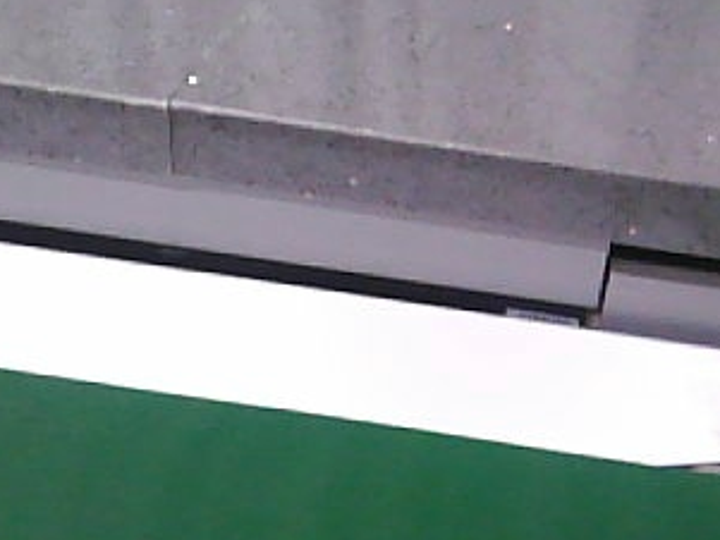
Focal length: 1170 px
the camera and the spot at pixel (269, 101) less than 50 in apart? Yes
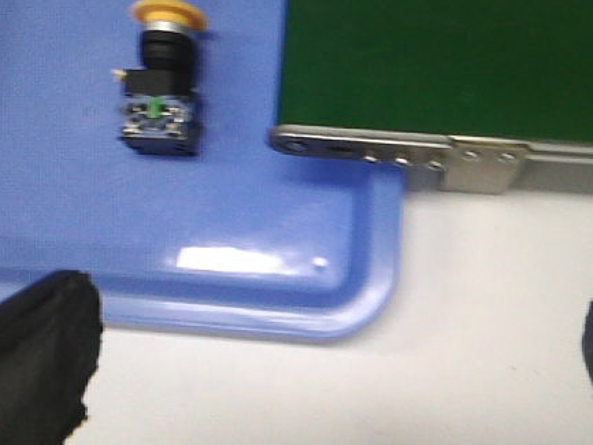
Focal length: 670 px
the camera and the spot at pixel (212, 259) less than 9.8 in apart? No
